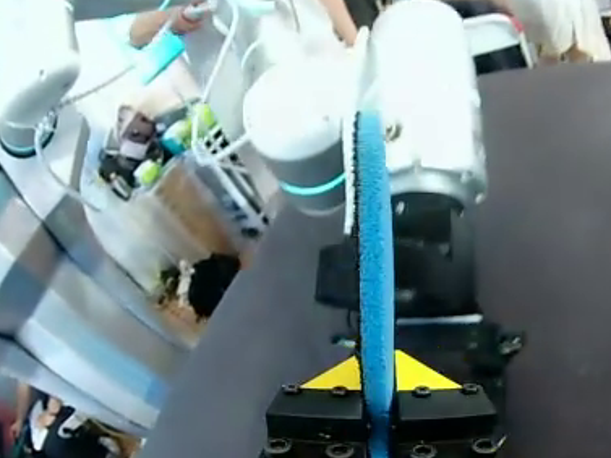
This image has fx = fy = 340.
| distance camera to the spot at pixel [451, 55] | 0.223 m. |
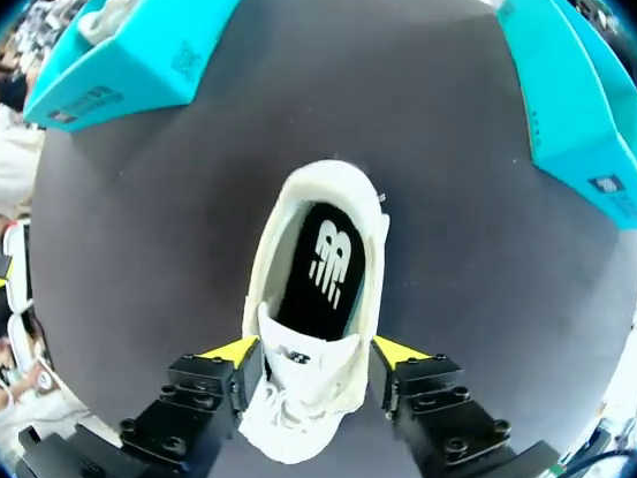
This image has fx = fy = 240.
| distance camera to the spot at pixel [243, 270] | 0.226 m. |
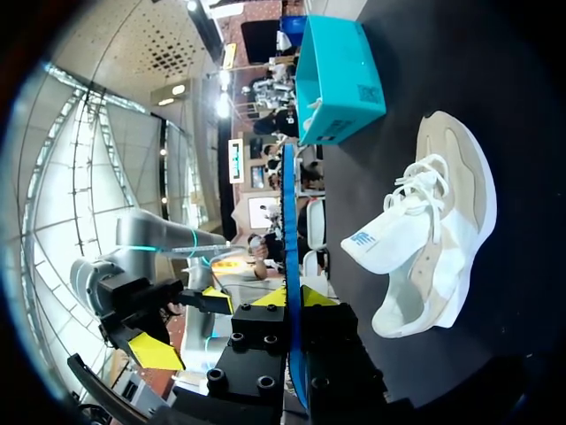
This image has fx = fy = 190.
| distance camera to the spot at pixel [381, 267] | 0.132 m. |
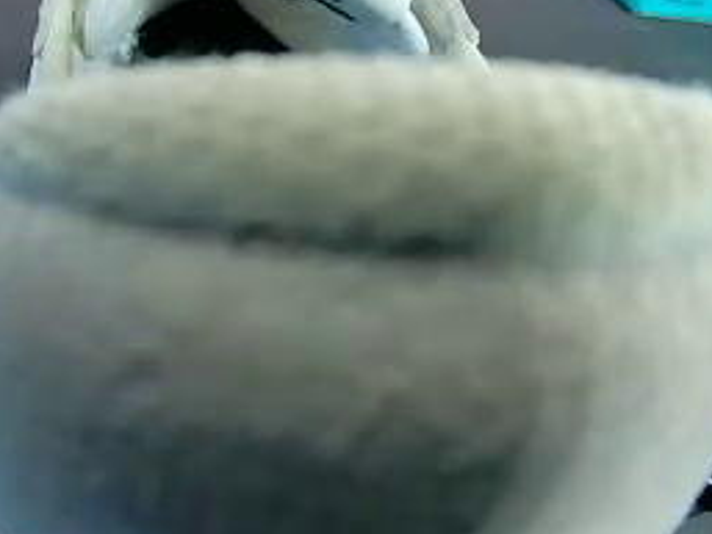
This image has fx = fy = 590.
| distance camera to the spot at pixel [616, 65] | 0.276 m. |
